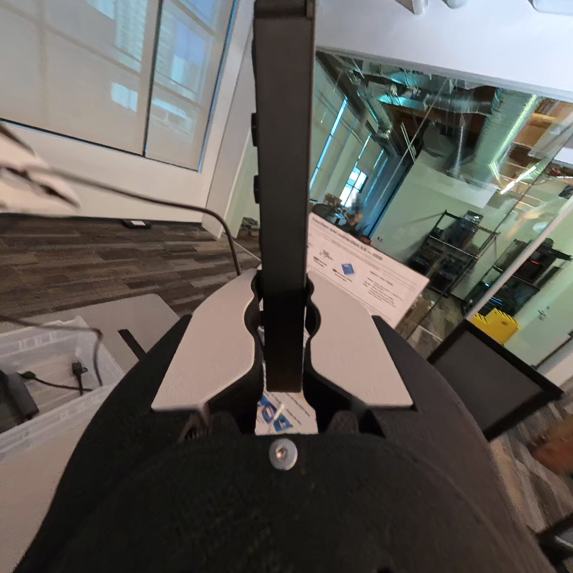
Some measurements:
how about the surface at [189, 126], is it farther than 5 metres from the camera No
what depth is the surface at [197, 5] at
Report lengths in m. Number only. 2.32
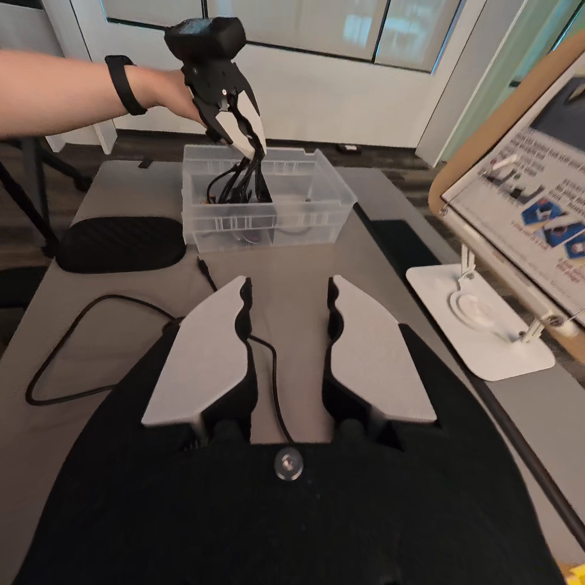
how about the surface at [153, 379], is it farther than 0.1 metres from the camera No
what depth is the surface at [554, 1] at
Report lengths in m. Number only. 2.04
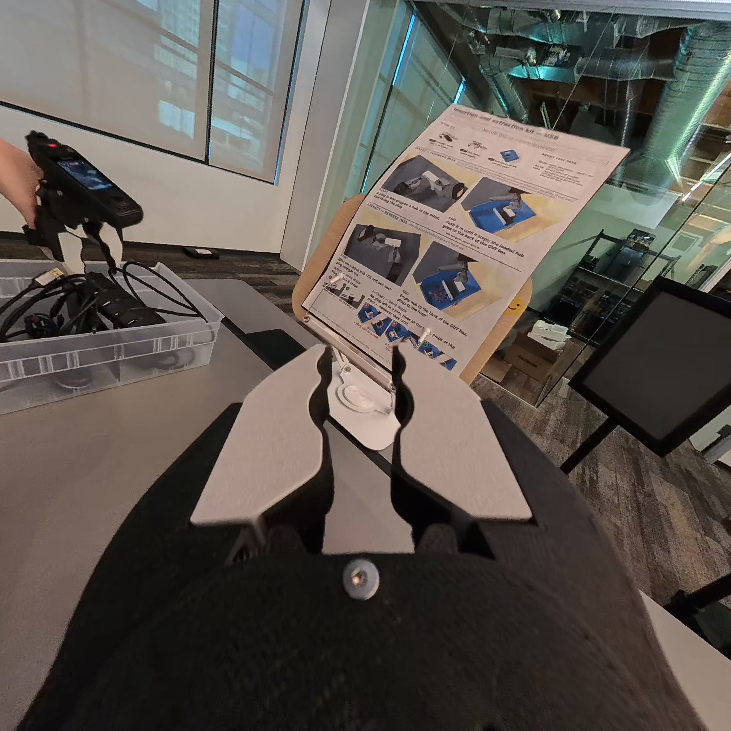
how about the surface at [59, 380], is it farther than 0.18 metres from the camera Yes
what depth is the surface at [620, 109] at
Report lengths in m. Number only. 3.79
